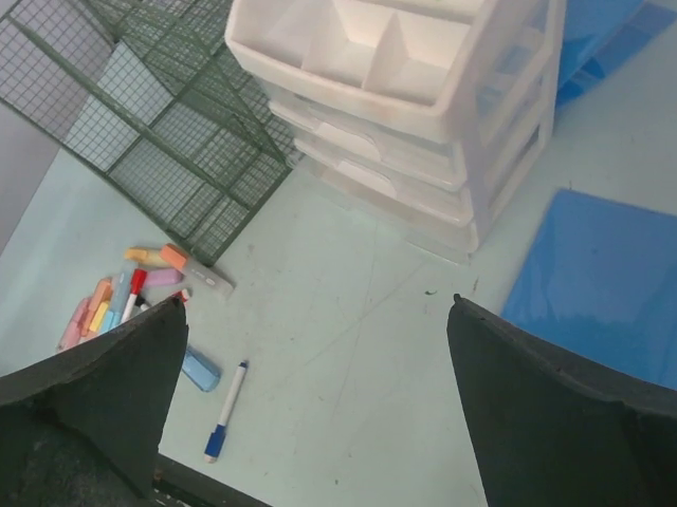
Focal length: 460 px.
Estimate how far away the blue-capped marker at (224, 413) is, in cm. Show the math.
Physical span ≈ 11.2 cm
Endpoints: (209, 461), (242, 361)
Span in pixels = √((242 − 209)² + (461 − 361)²) = 105 px
Depth = focal length × physical span ÷ span in pixels = 460 × 11.2 ÷ 105 = 49.1 cm
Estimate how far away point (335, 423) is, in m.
0.466
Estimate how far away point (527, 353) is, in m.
0.095
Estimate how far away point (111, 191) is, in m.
0.746
